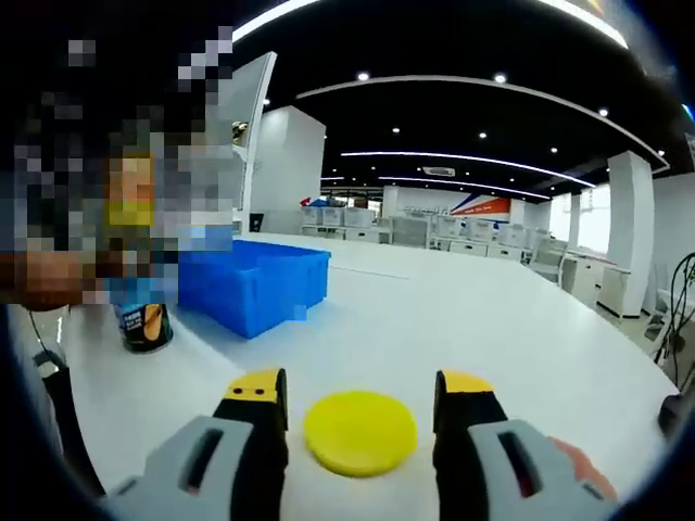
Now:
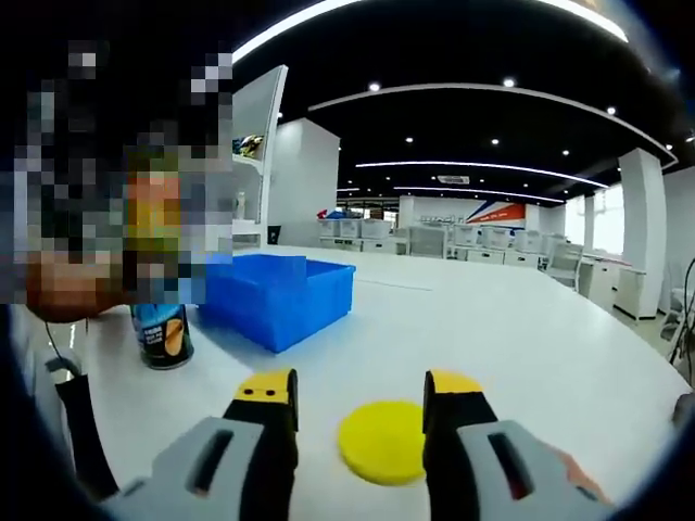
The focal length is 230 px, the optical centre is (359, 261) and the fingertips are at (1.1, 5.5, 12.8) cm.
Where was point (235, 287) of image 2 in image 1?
[209, 272]
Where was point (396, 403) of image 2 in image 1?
[372, 392]
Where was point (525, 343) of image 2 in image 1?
[506, 336]
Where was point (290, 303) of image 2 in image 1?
[264, 289]
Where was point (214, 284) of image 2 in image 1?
[187, 270]
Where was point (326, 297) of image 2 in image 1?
[300, 284]
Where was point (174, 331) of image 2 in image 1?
[153, 316]
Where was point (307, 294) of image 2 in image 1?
[282, 280]
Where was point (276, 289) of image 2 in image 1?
[251, 275]
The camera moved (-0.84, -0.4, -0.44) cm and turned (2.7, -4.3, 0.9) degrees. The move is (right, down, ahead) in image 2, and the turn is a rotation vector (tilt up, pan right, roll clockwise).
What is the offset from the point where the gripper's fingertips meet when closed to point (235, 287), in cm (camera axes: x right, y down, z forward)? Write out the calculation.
In image 1: (209, 272)
Lens distortion: too large to triangulate
Depth by eye ≈ 22.8 cm
Right of the camera ≈ -13.8 cm
Down from the camera ≈ 2.8 cm
From the fingertips = (right, down, depth) - fingertips = (-13.8, 2.8, 22.8) - (1.1, 5.5, 12.8) = (-14.9, -2.7, 10.0) cm
Between the fingers? no
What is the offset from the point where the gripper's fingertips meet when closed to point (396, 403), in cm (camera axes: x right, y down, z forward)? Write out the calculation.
In image 1: (372, 392)
Lens distortion: too large to triangulate
Depth by eye ≈ 14.1 cm
Right of the camera ≈ 2.7 cm
Down from the camera ≈ 10.2 cm
From the fingertips = (right, down, depth) - fingertips = (2.7, 10.2, 14.1) - (1.1, 5.5, 12.8) = (1.6, 4.7, 1.3) cm
Between the fingers? no
